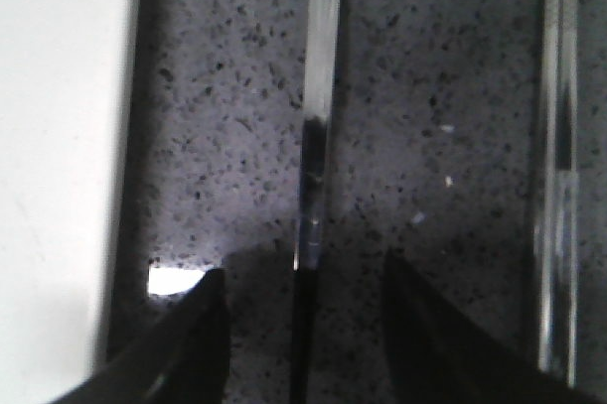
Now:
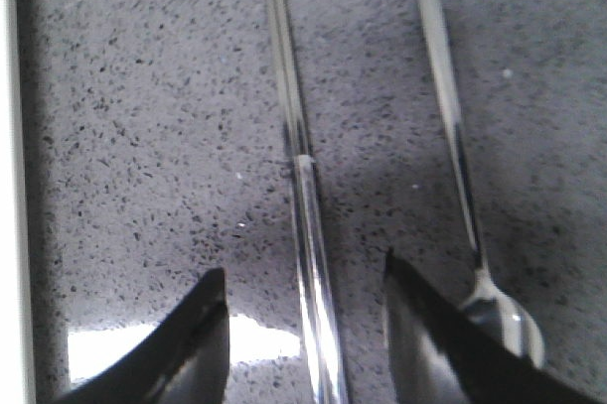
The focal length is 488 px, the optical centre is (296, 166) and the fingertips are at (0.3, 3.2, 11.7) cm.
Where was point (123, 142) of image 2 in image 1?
[280, 99]
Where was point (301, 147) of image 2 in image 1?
[564, 157]
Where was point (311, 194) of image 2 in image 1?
[571, 228]
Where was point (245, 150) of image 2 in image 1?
[466, 142]
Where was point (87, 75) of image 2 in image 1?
out of view
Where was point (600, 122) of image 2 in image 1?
out of view
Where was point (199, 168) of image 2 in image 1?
[389, 156]
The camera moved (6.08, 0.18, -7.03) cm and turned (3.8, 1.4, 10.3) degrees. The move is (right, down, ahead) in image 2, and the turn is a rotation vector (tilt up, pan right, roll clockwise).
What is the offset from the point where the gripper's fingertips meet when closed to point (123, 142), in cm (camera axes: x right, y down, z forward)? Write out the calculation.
Same point in image 1: (280, 99)
Lens distortion: small
Without the rotation = (280, 99) rotated by (-3.8, -1.4, -10.3) degrees = (259, 136)
Parallax in x = 259 - 123 = 136 px
Pixels from centre = 259 - 296 = -37 px
Depth = (focal length * move right - pixels from centre * move ahead) / parallax = (488 * 6.08 - (-37) * (-7.03)) / 136 = (2967.04 - 260.11) / 136 = 2706.93 / 136 = 19.9 cm
Right of the camera = (x - centre x) * depth / focal length = (123 - 296) * 19.9 / 488 = -7.1 cm
Down from the camera = (y - centre y) * depth / focal length = (142 - 166) * 19.9 / 488 = -1.0 cm
From the fingertips = (right, down, depth) - fingertips = (-7.1, -1.0, 19.9) - (0.3, 3.2, 11.7) = (-7.4, -4.2, 8.2) cm
Would closing now pinch that exact spot? no
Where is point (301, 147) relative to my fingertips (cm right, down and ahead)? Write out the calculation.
Same point in image 1: (564, 157)
Lens distortion: small
Without the rotation = (564, 157) rotated by (-3.8, -1.4, -10.3) degrees = (545, 143)
Parallax in x = 545 - 301 = 244 px
Pixels from centre = 545 - 296 = 249 px
Depth = (focal length * move right - pixels from centre * move ahead) / parallax = (488 * 6.08 - 249 * (-7.03)) / 244 = (2967.04 - (-1750.47)) / 244 = 4717.51 / 244 = 19.3 cm
Right of the camera = (x - centre x) * depth / focal length = (301 - 296) * 19.3 / 488 = 0.2 cm
Down from the camera = (y - centre y) * depth / focal length = (147 - 166) * 19.3 / 488 = -0.8 cm
From the fingertips = (right, down, depth) - fingertips = (0.2, -0.8, 19.3) - (0.3, 3.2, 11.7) = (-0.1, -4.0, 7.6) cm
Would closing now pinch that exact spot? no
